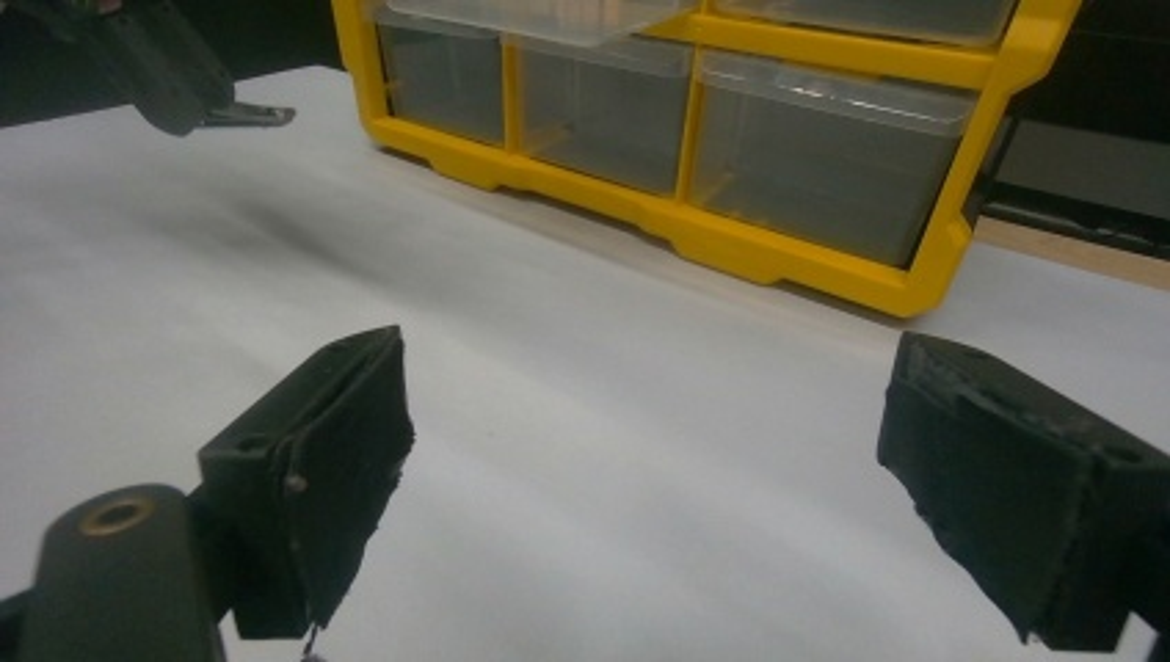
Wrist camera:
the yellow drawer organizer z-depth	207 mm.
